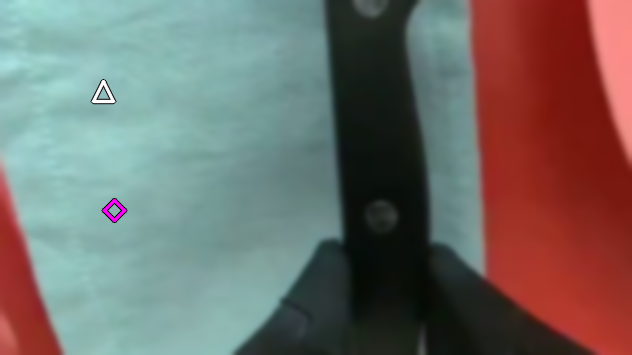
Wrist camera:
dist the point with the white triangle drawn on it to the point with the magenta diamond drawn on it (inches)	1.2
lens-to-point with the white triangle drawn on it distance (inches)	4.8
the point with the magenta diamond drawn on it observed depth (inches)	5.2
